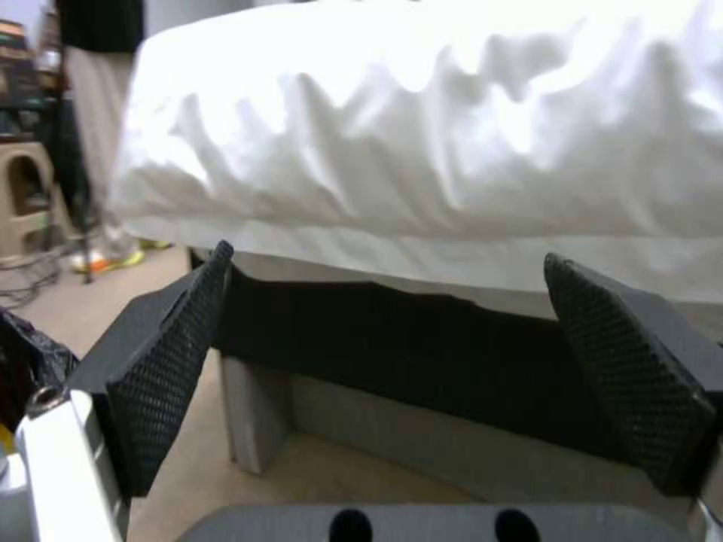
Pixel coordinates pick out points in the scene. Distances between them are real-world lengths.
| distance the spot at (642, 147) to the spot at (184, 117) | 42.5 centimetres |
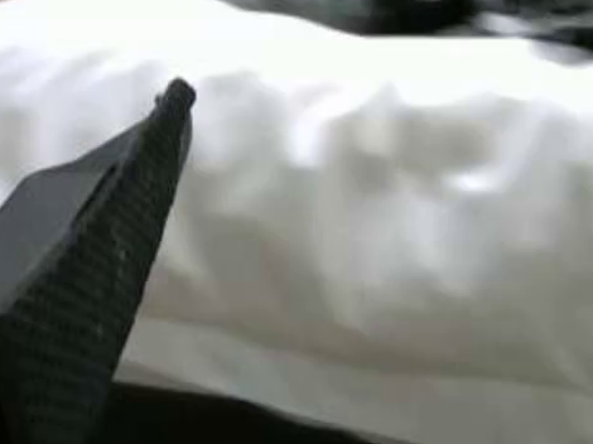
| distance the spot at (112, 92) to the spot at (434, 433) | 29.5 centimetres |
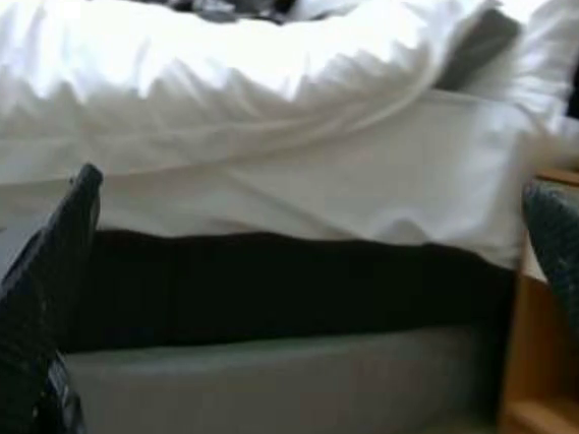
| distance the spot at (568, 167) to the spot at (402, 160) | 39.9 centimetres |
